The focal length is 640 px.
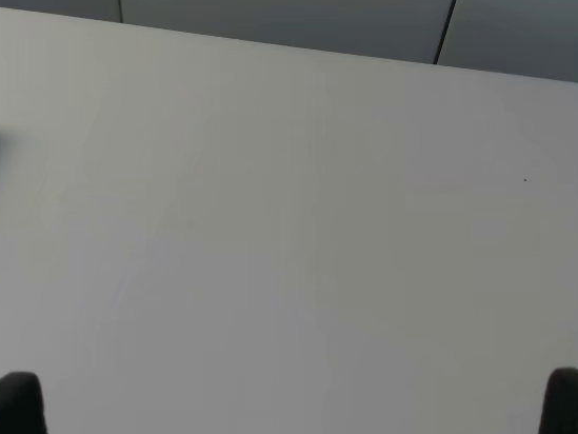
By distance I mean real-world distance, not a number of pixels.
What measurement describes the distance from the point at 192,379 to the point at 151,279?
81mm

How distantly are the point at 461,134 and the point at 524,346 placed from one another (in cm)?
21.0

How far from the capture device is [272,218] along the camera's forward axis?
0.49 meters

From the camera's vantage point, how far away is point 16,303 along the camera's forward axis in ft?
1.37

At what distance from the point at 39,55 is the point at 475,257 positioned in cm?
41.7

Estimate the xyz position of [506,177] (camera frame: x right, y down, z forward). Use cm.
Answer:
(18.2, -3.3, 54.7)

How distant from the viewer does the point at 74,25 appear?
618 mm

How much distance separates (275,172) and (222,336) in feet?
0.52

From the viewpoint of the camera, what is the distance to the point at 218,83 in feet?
1.92

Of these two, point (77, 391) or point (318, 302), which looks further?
point (318, 302)

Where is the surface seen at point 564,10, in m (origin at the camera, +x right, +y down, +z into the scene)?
(0.286, -0.215, 0.684)

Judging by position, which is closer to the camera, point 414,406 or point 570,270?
point 414,406

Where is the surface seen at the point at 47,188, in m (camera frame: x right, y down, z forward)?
(-0.182, -0.022, 0.484)

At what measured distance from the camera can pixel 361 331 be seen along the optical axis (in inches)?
17.13

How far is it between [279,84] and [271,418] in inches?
12.59

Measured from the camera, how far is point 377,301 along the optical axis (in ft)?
1.48

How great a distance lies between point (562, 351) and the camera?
0.44 meters

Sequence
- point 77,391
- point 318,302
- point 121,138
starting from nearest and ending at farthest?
point 77,391 < point 318,302 < point 121,138

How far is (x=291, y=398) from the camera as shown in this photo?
398 millimetres

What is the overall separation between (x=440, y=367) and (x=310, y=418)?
96mm

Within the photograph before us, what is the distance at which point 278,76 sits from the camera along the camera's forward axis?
603mm

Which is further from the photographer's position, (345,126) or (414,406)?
(345,126)

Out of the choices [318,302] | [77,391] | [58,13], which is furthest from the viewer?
[58,13]
